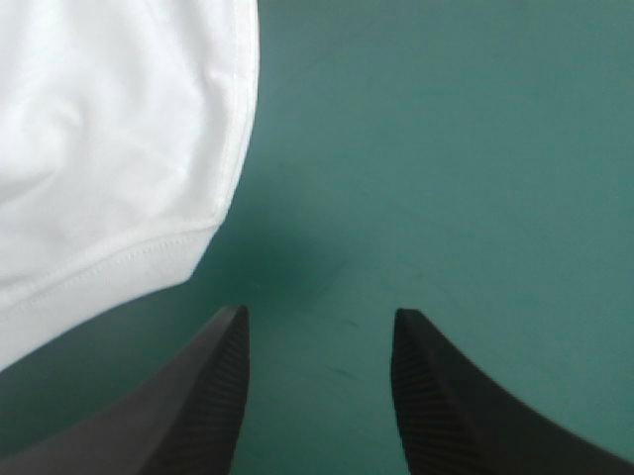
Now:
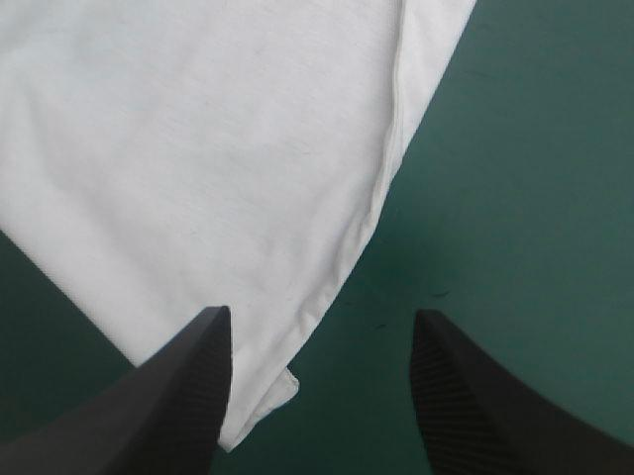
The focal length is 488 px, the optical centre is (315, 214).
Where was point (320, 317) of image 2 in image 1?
out of view
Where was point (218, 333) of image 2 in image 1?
on the gripper
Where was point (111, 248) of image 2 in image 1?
out of view
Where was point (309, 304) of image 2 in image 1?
out of view
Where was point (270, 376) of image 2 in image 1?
out of view
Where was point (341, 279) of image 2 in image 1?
out of view
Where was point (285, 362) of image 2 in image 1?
out of view
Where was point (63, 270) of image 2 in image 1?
out of view
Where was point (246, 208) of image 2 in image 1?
out of view
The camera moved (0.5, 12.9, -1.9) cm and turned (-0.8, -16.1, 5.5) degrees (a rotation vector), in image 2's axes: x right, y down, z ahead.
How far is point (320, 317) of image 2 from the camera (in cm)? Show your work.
In image 1: out of view, so can't triangulate
Depth ≈ 23.9 cm
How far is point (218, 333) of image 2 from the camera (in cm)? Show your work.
In image 1: it moves with the camera, so can't triangulate
Depth ≈ 10.6 cm
